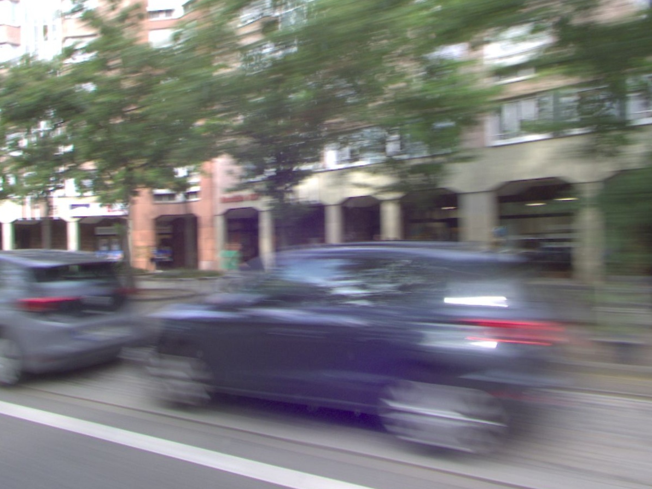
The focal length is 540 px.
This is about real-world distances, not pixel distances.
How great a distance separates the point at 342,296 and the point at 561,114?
4.65 meters

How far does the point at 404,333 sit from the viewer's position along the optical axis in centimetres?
388

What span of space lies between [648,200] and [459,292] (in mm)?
5021

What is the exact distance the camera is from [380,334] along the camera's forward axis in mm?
4053

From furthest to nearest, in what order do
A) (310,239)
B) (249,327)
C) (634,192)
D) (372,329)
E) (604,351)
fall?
1. (310,239)
2. (634,192)
3. (604,351)
4. (249,327)
5. (372,329)

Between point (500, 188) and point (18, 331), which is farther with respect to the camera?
point (500, 188)

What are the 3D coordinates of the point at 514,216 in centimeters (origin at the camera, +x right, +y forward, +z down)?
(751, 2171, -107)

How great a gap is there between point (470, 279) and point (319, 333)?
1234 millimetres

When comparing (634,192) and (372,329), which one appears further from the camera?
(634,192)

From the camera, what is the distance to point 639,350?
5527mm

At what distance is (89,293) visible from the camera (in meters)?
6.36

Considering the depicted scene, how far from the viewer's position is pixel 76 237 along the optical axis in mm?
33459

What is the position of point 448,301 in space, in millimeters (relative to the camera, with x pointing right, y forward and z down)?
(895, 3963, 401)

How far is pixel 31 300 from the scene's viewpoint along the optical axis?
19.4 feet

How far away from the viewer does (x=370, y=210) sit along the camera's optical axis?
2640cm

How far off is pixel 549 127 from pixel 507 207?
10.0m

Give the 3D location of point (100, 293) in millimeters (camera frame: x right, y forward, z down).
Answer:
(-2785, 6528, 584)

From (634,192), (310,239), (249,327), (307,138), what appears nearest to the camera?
(249,327)

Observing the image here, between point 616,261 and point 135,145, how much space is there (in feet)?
41.6

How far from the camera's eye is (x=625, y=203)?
7479 mm

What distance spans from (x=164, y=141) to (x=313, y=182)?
11.3 m

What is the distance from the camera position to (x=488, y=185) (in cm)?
1983

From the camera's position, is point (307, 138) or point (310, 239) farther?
point (310, 239)
